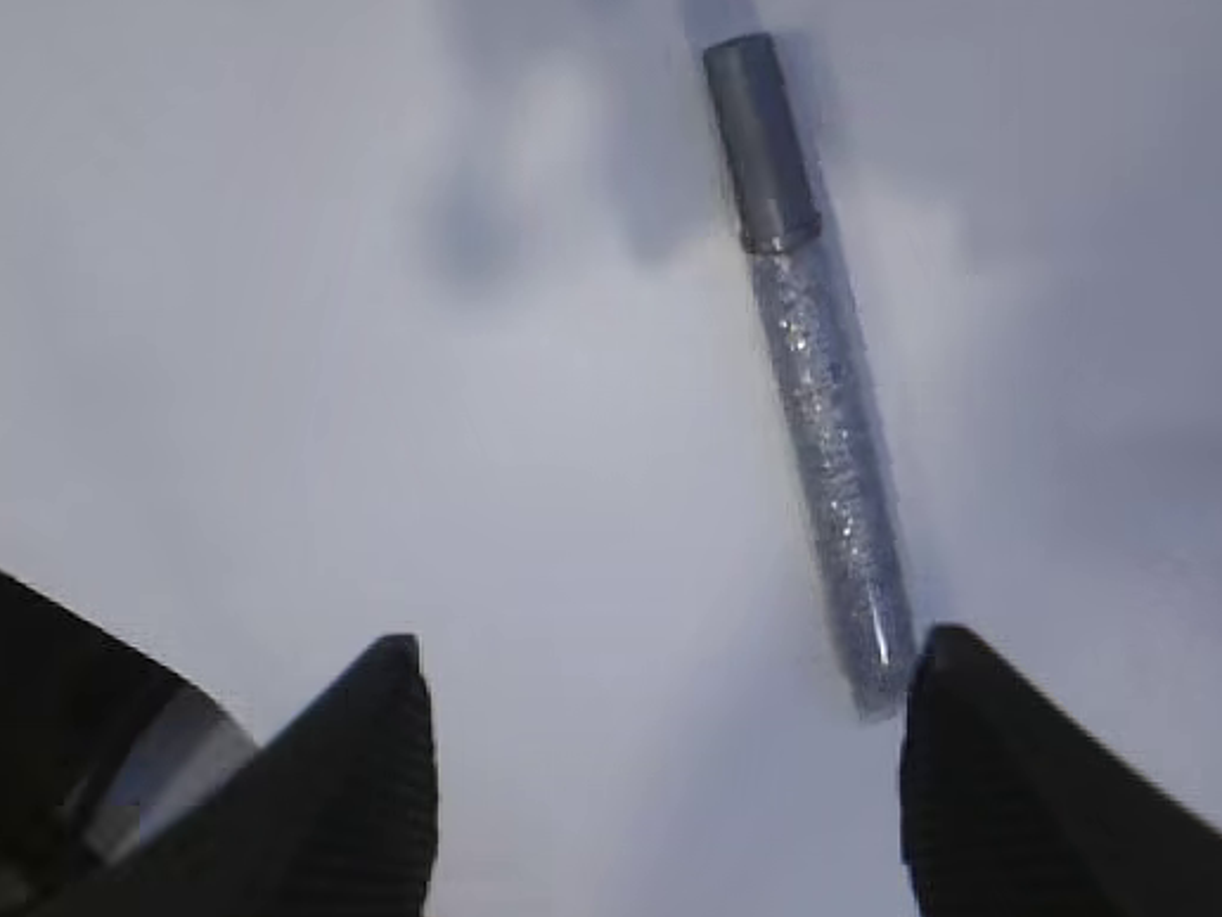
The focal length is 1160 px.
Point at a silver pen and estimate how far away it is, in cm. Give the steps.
Pixel: (813, 349)
Edge pixels: (742, 32), (898, 706)
Size in pixels = √((898 − 742)² + (706 − 32)²) = 692 px
Physical size ≈ 12.8 cm
Depth = focal length × physical size ÷ size in pixels = 1160 × 12.8 ÷ 692 = 21.5 cm
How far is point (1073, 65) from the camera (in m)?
0.187
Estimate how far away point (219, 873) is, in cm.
7.6
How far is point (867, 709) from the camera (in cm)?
22.7
